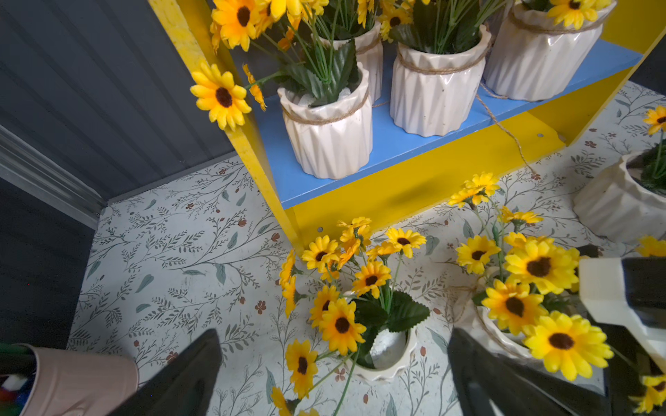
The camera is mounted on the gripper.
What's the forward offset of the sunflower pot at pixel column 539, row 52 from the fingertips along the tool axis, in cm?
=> 22.1 cm.
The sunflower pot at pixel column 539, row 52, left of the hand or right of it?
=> Right.
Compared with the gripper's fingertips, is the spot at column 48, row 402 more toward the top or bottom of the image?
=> Bottom.
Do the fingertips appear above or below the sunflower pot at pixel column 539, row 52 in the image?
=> Below.
